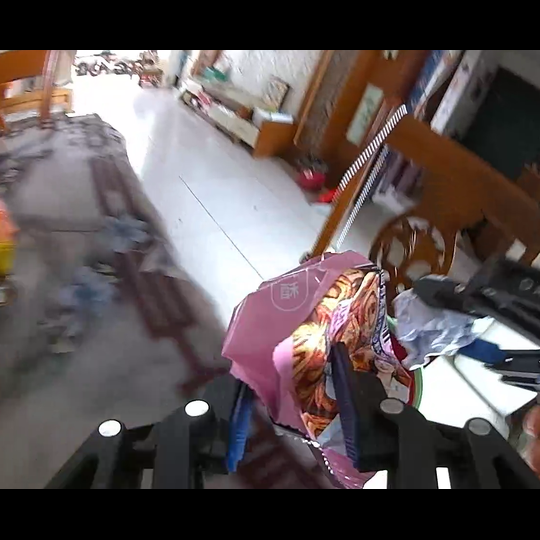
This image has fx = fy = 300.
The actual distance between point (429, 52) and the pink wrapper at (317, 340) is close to 2433 mm.
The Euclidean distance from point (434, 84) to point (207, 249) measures 2212 mm.
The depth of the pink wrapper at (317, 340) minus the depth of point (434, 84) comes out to -1726 mm.
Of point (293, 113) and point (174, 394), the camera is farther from point (293, 113).
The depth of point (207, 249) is 1456 mm.
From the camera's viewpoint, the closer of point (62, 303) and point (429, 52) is point (62, 303).
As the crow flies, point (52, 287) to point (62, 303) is 23 mm.
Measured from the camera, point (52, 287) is 216 mm away.
